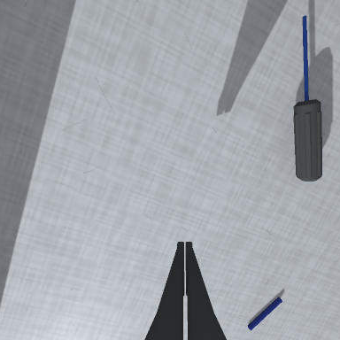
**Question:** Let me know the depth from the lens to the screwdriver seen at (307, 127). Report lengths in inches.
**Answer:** About 6.5 inches

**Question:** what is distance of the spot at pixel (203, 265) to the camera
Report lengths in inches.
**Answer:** About 8.0 inches

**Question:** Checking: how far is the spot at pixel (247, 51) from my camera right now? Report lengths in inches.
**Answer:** About 6.5 inches

